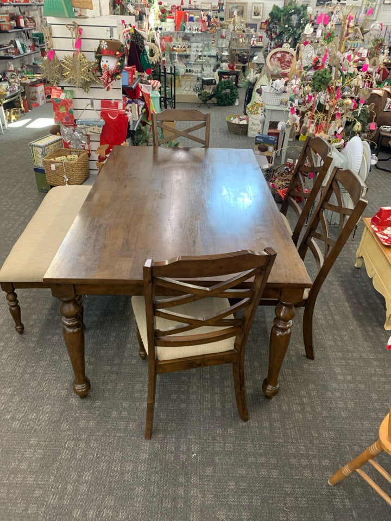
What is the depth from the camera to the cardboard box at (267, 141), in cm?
437.5
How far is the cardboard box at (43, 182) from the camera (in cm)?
372.3
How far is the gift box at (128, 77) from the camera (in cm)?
370.7
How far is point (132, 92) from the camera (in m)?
3.943
